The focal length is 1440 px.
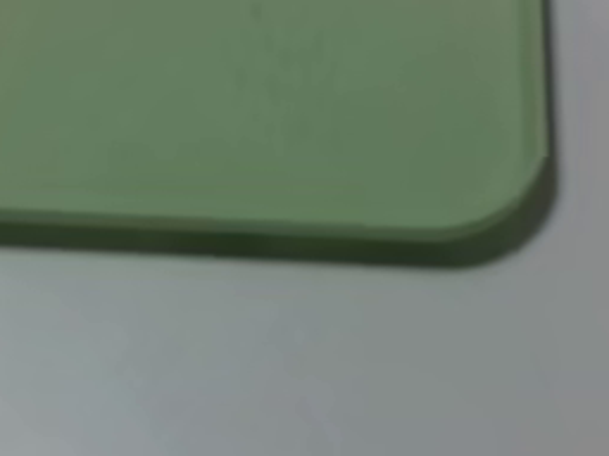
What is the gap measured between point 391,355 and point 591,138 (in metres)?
0.09

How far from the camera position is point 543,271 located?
0.38m

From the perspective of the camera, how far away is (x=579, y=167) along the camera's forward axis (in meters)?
0.40

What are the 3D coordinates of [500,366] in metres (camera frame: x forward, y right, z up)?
(0.360, 0.048, -0.034)

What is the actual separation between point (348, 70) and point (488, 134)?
45mm

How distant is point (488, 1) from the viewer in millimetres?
433

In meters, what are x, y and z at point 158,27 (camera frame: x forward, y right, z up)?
(0.427, -0.043, 0.059)

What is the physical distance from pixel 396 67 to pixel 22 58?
0.356ft

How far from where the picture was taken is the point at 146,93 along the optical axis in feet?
1.35

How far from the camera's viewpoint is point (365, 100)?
0.41 metres

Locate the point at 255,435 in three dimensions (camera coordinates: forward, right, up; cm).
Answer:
(34.8, -1.2, -5.0)

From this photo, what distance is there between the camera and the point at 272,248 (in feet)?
1.26

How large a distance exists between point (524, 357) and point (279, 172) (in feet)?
0.28

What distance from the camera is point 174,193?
1.283 feet

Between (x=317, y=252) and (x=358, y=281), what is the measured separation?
0.01 metres

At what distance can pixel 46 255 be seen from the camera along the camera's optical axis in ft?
1.25

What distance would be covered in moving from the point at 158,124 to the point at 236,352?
0.08m

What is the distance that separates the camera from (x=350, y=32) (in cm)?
42.5
